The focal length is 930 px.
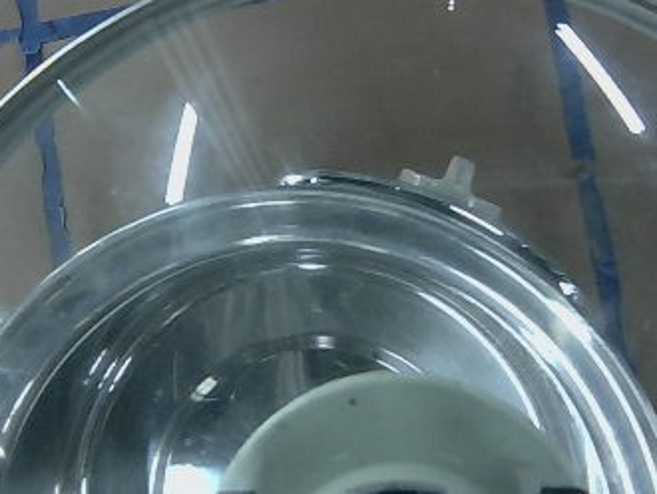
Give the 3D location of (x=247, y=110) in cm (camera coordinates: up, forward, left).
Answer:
(6.3, 42.4, 3.7)

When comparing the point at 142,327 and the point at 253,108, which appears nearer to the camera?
the point at 142,327

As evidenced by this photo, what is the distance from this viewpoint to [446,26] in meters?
0.418

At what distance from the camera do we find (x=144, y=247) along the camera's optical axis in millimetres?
232

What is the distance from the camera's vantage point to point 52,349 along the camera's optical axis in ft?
0.748

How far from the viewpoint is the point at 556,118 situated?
0.413 metres

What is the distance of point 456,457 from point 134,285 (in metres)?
0.109

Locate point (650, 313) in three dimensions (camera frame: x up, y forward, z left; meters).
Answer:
(-0.029, 0.407, -0.140)

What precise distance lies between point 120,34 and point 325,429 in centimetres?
10.1

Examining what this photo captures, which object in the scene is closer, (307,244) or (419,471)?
(419,471)

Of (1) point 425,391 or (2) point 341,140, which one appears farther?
(2) point 341,140

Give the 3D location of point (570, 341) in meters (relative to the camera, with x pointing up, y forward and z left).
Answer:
(-0.025, 0.243, -0.063)

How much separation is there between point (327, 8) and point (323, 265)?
212mm

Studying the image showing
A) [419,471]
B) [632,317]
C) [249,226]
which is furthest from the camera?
[632,317]

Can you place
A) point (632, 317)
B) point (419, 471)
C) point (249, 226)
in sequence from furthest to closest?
point (632, 317) > point (249, 226) > point (419, 471)

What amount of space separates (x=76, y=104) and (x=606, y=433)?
15.8 cm

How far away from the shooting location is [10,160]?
0.680 ft

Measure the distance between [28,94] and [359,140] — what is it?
9.14 inches

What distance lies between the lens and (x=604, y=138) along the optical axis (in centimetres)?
41.1

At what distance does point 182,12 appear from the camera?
0.665 feet

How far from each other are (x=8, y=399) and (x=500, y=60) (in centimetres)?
27.5

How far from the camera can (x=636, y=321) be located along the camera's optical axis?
0.407m

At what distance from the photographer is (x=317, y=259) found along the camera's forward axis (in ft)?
0.790
